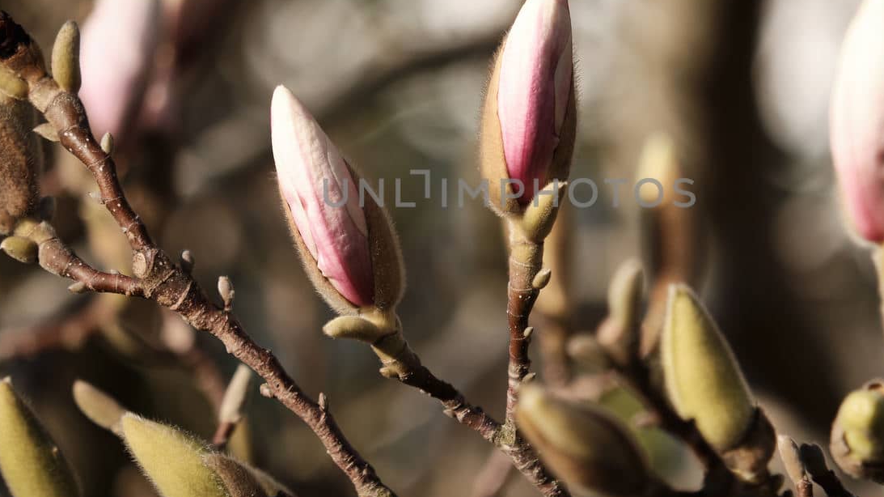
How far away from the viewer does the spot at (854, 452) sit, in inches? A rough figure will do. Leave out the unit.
10
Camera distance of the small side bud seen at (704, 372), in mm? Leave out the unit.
261
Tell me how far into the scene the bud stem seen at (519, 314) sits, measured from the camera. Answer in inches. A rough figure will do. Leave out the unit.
11
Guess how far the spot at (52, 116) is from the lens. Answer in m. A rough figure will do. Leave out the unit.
0.29
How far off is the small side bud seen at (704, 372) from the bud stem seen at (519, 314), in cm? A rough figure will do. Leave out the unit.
4
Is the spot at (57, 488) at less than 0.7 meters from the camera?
Yes.
